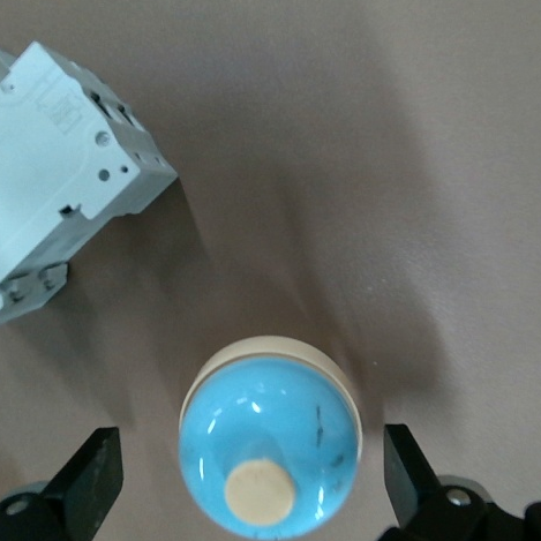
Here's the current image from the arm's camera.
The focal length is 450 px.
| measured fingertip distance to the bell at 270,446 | 1.6 inches |
